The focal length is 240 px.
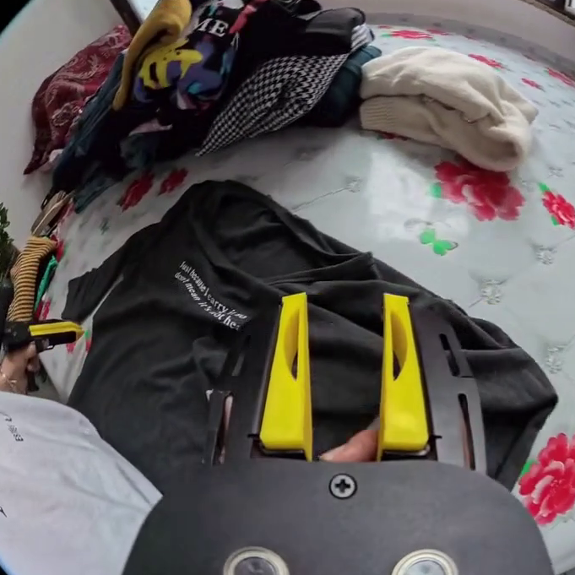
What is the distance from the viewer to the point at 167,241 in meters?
0.359

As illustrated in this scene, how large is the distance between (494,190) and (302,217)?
0.270m

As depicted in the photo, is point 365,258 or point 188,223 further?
point 188,223

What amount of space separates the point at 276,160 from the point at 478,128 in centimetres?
31.0

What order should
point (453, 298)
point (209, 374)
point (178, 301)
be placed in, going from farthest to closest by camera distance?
point (178, 301), point (209, 374), point (453, 298)

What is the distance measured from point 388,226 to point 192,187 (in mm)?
324

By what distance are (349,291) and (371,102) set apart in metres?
0.317

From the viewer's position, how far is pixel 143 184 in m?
0.500

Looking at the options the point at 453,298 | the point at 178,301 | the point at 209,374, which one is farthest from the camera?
the point at 178,301

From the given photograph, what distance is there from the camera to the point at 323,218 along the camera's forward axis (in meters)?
0.287

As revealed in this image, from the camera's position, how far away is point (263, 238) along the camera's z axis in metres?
0.299

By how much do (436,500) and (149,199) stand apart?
593mm

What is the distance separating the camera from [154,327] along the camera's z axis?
1.009 feet

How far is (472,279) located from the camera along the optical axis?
0.201m

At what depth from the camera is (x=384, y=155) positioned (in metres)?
0.298

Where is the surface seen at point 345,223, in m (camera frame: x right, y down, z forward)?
(0.069, -0.079, 0.275)

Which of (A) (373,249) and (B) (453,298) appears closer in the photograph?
(B) (453,298)

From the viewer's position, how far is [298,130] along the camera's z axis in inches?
14.90

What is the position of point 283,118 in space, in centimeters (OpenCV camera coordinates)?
(-1.6, -24.6, 30.1)

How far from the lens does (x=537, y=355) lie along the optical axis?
147mm

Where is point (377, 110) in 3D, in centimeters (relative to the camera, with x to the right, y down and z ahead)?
(12.8, -28.3, 29.5)

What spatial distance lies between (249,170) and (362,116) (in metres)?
0.205

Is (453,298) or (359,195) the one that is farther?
(359,195)
